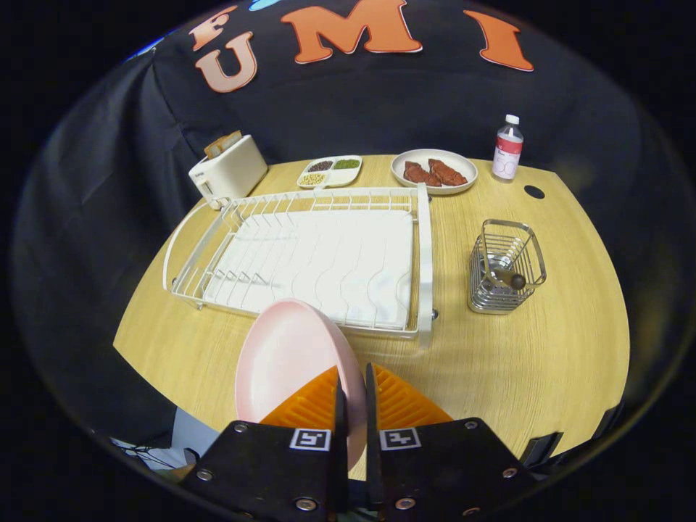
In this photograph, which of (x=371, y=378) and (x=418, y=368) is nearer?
(x=371, y=378)

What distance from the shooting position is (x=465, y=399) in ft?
0.663

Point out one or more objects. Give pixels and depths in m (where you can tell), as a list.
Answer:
- white wire dish rack (318, 254)
- pale pink plate (286, 359)
- wooden table (536, 362): 0.200 m
- small metal wire basket (506, 276)
- red label (507, 146): 0.361 m
- white toaster (229, 171): 0.476 m

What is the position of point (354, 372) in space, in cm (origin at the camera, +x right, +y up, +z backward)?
(0.3, -7.0, -11.8)

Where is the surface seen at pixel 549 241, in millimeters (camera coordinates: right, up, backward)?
(359, 46, -312)

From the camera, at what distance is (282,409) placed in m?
0.085

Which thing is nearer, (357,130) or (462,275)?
(462,275)

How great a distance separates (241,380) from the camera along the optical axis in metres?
0.217

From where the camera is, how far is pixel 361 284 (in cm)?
32.1

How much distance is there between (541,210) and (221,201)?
2.387 ft

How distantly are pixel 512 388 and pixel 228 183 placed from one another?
67.9 cm

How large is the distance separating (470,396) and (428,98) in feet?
2.295

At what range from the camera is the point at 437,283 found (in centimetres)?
30.7

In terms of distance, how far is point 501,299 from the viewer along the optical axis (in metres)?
0.229

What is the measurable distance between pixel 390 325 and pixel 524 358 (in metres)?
0.186

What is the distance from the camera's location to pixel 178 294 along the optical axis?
308mm

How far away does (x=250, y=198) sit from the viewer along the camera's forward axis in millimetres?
413

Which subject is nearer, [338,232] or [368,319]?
[368,319]
